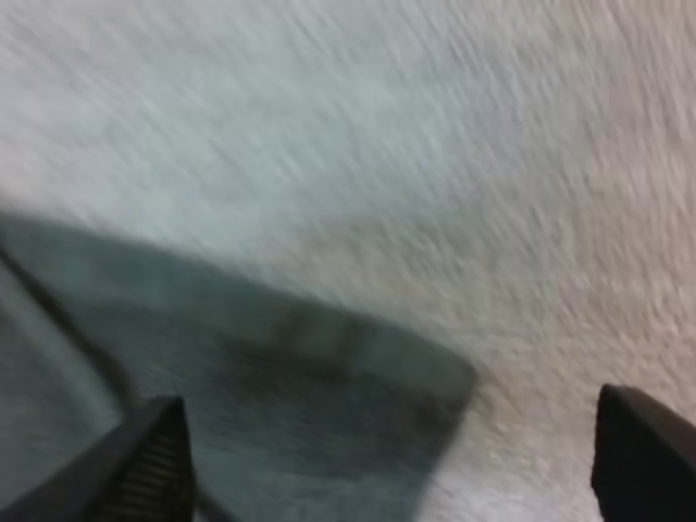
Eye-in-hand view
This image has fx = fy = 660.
Please give distance of the point at [255, 349] from the point at [226, 232]. (in mm)
=> 31 mm
distance from camera to the point at [255, 349]? (in mm)
=> 171 mm
Estimate, in the real 3D scene, the distance from the point at [578, 53] to the point at [655, 38]. (in mm)
=> 17 mm
